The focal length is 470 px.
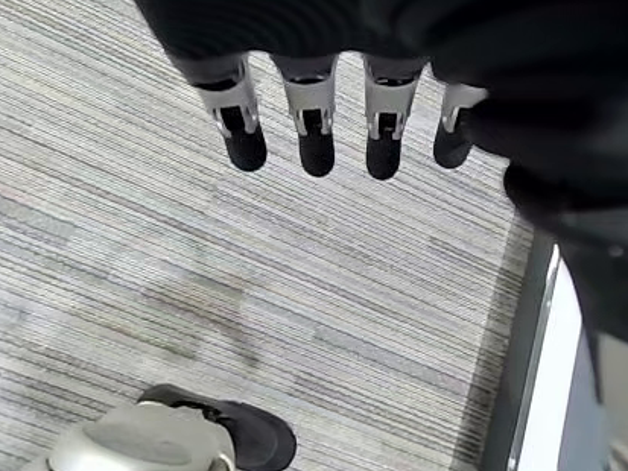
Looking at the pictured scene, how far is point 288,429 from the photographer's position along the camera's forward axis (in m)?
0.578

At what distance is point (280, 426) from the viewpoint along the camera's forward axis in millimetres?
574

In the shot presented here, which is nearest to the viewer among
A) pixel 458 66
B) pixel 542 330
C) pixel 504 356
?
pixel 458 66

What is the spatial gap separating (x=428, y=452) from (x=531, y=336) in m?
0.210

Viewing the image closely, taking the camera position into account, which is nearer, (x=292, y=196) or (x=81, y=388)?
(x=81, y=388)

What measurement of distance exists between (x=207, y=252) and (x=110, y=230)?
11.3 centimetres

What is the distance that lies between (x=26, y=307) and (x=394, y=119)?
1.798ft

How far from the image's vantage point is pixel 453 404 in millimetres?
625

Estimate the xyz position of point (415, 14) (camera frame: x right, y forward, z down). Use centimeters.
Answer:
(1.3, 6.0, -2.9)

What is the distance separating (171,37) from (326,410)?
22.28 inches

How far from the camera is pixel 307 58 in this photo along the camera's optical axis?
103mm

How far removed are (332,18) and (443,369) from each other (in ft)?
2.040

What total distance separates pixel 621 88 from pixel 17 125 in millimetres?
689

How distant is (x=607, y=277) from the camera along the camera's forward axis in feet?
0.189

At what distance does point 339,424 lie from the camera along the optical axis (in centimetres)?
59.6

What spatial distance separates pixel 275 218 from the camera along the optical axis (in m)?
0.635

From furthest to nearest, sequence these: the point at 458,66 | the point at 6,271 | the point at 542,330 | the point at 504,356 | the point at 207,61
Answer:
the point at 504,356 > the point at 6,271 > the point at 542,330 > the point at 207,61 > the point at 458,66

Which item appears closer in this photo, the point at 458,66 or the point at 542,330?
the point at 458,66

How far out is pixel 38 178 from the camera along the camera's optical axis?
1.964 feet

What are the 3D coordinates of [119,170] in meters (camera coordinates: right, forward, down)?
(-0.236, 0.616, -0.080)

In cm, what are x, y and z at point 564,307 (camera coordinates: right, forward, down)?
(29.0, 51.5, 8.4)

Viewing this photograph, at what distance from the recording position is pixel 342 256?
64.0 centimetres

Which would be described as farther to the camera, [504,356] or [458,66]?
[504,356]
